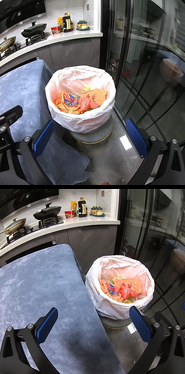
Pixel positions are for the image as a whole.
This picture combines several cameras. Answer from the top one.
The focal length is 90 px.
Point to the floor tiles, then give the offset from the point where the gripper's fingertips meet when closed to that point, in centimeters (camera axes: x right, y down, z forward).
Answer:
(123, 139), offset (34.9, 46.8, 69.1)

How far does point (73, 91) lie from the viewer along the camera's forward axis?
44.5 centimetres

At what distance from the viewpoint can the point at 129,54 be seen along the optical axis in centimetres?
59.0

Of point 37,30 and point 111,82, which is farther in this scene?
point 37,30

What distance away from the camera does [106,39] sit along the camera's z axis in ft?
2.71

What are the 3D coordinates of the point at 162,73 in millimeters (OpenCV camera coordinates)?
(396, -112, 375)

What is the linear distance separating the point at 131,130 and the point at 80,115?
16.1 cm

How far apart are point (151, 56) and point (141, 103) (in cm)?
35.9

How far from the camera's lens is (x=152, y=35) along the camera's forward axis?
33.8 centimetres

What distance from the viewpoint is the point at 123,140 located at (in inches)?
32.04

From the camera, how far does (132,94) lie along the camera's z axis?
0.71 m

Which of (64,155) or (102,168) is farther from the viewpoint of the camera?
(102,168)

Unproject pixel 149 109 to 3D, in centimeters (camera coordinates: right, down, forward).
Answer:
(41.7, 12.3, 53.4)

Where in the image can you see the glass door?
(153, 71)

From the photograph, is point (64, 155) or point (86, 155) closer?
point (64, 155)

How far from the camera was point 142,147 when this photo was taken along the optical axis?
6.0 centimetres

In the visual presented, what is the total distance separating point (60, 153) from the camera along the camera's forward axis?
0.24 metres

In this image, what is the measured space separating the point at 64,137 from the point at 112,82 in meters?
0.81

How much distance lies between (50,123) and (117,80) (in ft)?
2.68
